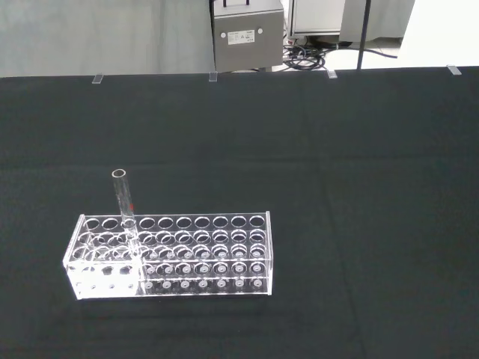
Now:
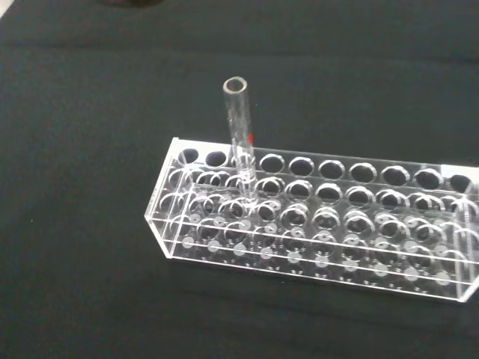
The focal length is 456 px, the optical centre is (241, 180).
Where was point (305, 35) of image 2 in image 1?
[171, 151]
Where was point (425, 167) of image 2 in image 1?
[237, 215]
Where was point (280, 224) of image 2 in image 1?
[156, 263]
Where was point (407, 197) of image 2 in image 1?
[229, 234]
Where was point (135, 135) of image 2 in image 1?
[50, 224]
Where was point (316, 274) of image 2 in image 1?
[182, 292]
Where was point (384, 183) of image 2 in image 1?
[215, 226]
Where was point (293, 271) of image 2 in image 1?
[166, 293]
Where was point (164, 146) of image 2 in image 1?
[72, 229]
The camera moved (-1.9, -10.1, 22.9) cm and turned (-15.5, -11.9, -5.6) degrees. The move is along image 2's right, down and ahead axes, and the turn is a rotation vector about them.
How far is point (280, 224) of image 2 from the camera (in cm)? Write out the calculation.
Same point in image 1: (156, 263)
Lens distortion: small
Corrected for the turn = (156, 263) rotated by (15.5, 11.9, 5.6) degrees = (251, 134)
Shift in y = 134 − 224 = -90 px
Pixels from centre = 134 − 180 = -46 px
Depth = (focal length × move down − pixels from centre × move ahead) / shift = (456 × (-10.1) − (-46) × 22.9) / (-90) = (-4605.6 − (-1053.4)) / (-90) = -3552.2 / (-90) = 39.5 cm
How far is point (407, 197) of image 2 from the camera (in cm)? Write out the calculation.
Same point in image 1: (229, 234)
Lens distortion: small
Corrected for the turn = (229, 234) rotated by (15.5, 11.9, 5.6) degrees = (326, 113)
Shift in y = 113 − 197 = -84 px
Pixels from centre = 113 − 180 = -67 px
Depth = (focal length × move down − pixels from centre × move ahead) / shift = (456 × (-10.1) − (-67) × 22.9) / (-84) = (-4605.6 − (-1534.3)) / (-84) = -3071.3 / (-84) = 36.6 cm
